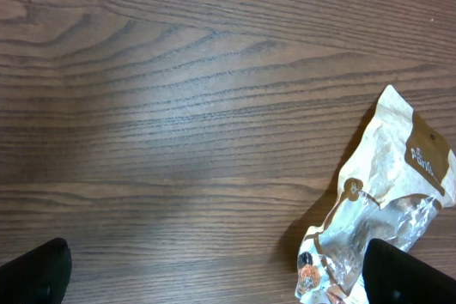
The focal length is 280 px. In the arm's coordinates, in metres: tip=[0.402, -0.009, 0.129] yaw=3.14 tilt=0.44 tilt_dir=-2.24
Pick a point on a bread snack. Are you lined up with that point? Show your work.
Bread snack: pixel (402, 170)
Spot straight below the gripper: (164, 178)
Offset right in the picture ≈ 0.221 m
Offset up in the picture ≈ 0.001 m
Picture right, in the arm's axes = (cos(yaw), sin(yaw)) = (cos(3.14), sin(3.14)) = (-1.000, 0.002)
Picture up, in the arm's axes = (-sin(yaw), cos(yaw)) = (-0.002, -1.000)
Move = offset right · picture right + offset up · picture up = 0.221 · (-1.000, 0.002) + 0.001 · (-0.002, -1.000) = (-0.221, -0.001) m
Goal = tip + move = (0.402, -0.009) + (-0.221, -0.001) = (0.181, -0.010) m
Distance to move = √((-0.221)² + (-0.001)²) = 0.221 m
Lined up (within 0.02 m)? 0.221 ≥ 0.02, so no
